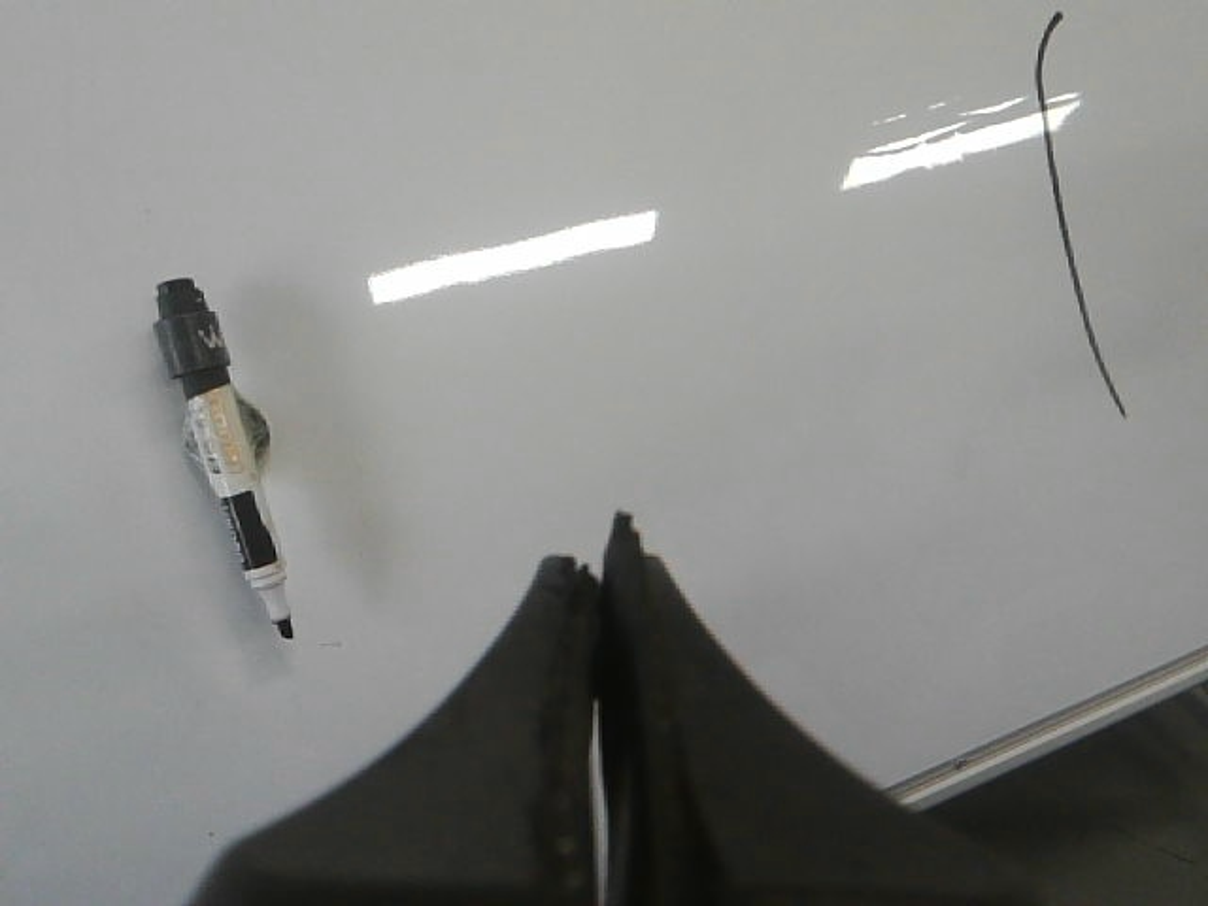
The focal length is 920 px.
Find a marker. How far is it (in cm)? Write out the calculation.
Pixel: (191, 340)
Edge pixels: (170, 280), (292, 631)
Size in pixels = √((292 − 170)² + (631 − 280)²) = 372 px
Real size ≈ 13.8 cm
Depth = focal length × real size ÷ size in pixels = 920 × 13.8 ÷ 372 = 34.1 cm
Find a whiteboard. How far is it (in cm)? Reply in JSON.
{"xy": [837, 395], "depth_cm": 43.5}
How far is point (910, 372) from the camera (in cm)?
44.5
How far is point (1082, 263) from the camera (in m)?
0.467
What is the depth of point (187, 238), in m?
0.358
